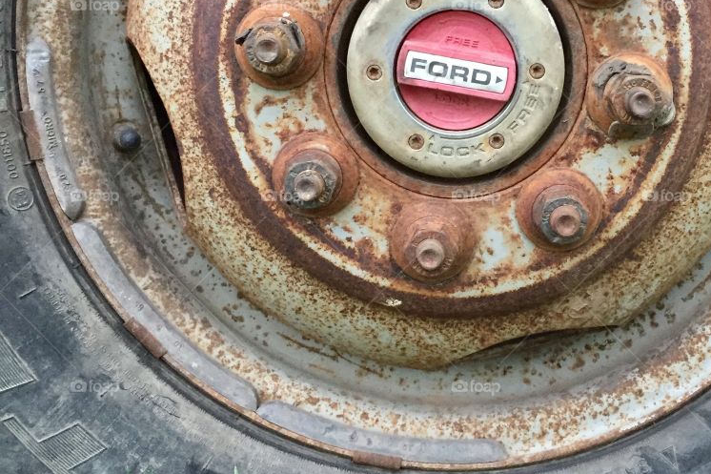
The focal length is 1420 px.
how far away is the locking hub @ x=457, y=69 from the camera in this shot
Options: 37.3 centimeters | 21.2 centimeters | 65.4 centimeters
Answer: 65.4 centimeters
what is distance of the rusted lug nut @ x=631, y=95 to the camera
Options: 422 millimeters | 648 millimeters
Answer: 648 millimeters
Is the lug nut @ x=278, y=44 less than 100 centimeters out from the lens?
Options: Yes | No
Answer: Yes
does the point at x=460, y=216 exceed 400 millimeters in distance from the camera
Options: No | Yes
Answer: Yes
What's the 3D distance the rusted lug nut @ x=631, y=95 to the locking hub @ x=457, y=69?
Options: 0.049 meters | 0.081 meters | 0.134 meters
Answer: 0.081 meters
